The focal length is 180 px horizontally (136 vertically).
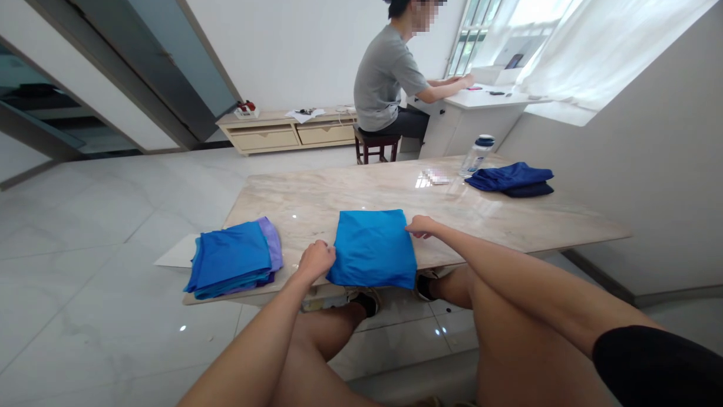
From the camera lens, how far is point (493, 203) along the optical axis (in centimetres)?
69.0

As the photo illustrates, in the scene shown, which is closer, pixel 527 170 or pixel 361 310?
pixel 361 310

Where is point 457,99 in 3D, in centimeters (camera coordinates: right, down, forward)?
(50.5, -72.9, 97.4)

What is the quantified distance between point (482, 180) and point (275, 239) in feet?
2.79

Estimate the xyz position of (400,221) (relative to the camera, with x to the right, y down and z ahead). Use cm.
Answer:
(13.3, 8.3, 61.6)

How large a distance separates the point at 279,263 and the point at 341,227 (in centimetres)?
21.7

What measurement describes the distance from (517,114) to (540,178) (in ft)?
1.97

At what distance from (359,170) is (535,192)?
75.1 cm

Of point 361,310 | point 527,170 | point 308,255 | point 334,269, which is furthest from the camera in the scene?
point 527,170

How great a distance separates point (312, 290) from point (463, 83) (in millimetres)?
1557

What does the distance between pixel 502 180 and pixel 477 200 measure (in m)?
0.16

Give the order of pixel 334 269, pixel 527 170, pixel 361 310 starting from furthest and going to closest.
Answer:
1. pixel 527 170
2. pixel 361 310
3. pixel 334 269

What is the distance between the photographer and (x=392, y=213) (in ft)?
2.13

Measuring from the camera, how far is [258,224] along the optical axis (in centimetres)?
57.1

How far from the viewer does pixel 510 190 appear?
2.384ft

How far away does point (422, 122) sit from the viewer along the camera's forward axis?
128.1 cm

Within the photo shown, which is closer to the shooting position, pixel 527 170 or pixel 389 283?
pixel 389 283

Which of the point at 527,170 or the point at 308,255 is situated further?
the point at 527,170

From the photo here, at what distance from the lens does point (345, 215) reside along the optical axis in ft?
2.03

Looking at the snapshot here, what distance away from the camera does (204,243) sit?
1.657ft

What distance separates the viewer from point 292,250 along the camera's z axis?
1.833ft

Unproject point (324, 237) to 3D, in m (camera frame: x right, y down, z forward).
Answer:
(-0.119, 0.147, 0.594)

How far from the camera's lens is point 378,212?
25.32 inches
